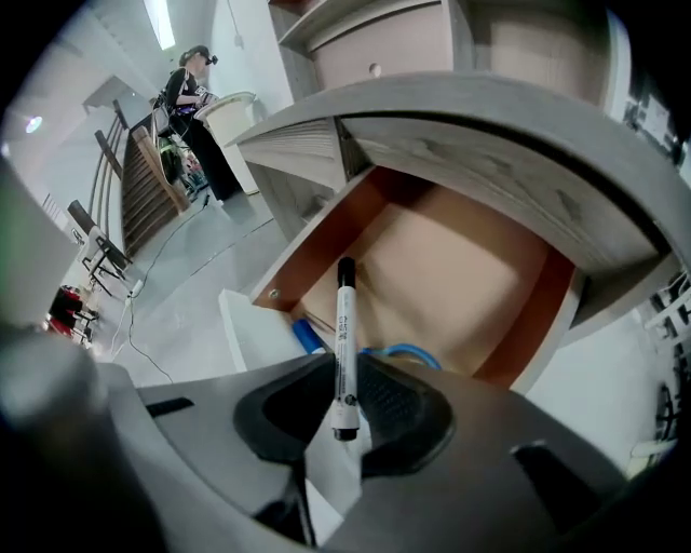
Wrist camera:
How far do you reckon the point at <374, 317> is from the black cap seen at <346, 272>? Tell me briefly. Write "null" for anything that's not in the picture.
Straight line: 4.5 cm.

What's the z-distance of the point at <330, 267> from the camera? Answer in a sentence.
Its depth is about 16.6 cm.

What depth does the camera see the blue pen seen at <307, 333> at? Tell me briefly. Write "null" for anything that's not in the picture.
14.7 cm from the camera.

